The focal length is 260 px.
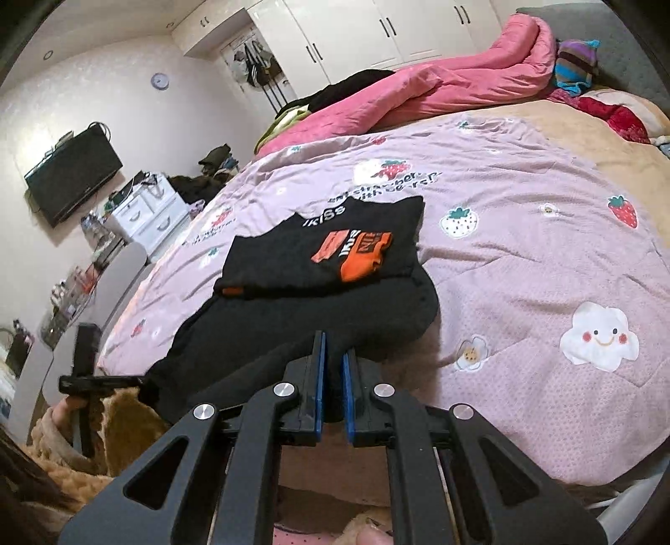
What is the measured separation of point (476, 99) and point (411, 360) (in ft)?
3.437

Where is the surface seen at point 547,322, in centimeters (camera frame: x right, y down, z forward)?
(19.9, 4.4, 17.3)

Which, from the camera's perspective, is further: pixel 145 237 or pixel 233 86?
pixel 233 86

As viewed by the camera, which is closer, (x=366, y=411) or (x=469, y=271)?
(x=366, y=411)

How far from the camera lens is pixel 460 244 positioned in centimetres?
30.9

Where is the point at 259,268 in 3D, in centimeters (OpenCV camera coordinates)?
(-13.0, -1.2, 44.2)

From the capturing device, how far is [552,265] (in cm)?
21.7

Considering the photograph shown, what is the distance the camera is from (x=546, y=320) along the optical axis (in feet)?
0.573

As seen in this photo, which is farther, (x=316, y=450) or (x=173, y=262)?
(x=173, y=262)

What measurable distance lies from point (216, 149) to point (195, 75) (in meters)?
1.293

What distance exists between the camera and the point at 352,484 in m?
0.161

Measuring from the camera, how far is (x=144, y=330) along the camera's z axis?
0.515m

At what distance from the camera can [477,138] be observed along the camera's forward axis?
50.7cm

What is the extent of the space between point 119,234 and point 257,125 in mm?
2686

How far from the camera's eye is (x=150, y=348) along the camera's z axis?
0.444 meters

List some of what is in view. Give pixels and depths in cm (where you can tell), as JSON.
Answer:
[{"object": "black shirt", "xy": [318, 319], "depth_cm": 31.4}, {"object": "dark television", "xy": [73, 176]}, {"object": "pale pink bedspread", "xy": [524, 260], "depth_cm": 24.4}, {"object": "bright pink quilt", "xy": [440, 86], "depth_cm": 78.1}]

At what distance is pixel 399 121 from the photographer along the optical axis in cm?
86.0

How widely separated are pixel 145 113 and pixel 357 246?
2.676m
